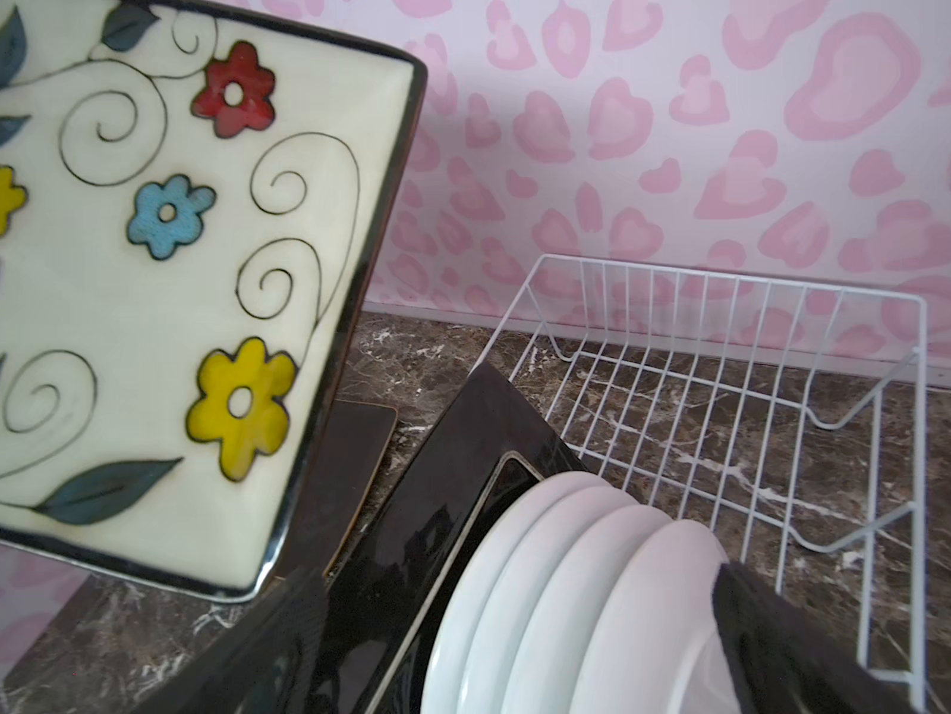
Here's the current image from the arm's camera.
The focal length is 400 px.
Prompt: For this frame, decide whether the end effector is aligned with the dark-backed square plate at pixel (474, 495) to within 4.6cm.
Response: No.

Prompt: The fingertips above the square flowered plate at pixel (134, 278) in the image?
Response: No.

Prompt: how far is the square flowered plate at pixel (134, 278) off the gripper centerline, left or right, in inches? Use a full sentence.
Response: To line the gripper up with the square flowered plate at pixel (134, 278), it needs to move 6.4in left.

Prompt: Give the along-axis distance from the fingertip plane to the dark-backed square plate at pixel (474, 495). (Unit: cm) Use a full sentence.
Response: The remaining forward travel before the fingers are even with the dark-backed square plate at pixel (474, 495) is 10.1cm.

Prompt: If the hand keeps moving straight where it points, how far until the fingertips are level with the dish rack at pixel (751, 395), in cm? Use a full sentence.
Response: The approach depth from the fingertips to the dish rack at pixel (751, 395) is about 29.5cm.

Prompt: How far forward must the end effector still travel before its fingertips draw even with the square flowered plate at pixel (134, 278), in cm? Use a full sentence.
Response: Along the gripper's pointing direction, the square flowered plate at pixel (134, 278) lies ahead of the fingertips by 10.1cm.

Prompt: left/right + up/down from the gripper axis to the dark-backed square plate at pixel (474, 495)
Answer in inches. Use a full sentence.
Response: The in-plane displacement from the gripper axis to the dark-backed square plate at pixel (474, 495) amounts to 0.9in left and 2.8in down.

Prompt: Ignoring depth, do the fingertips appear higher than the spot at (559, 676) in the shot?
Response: Yes.

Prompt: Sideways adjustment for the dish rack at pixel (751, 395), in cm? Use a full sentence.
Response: Relative to the jaws, the side-to-side position of the dish rack at pixel (751, 395) is 24.3cm right.

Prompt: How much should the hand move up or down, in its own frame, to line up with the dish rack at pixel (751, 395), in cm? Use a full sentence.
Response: For the arm to point straight at the dish rack at pixel (751, 395), its up/down shift in the end effector's frame is 12.9cm down.

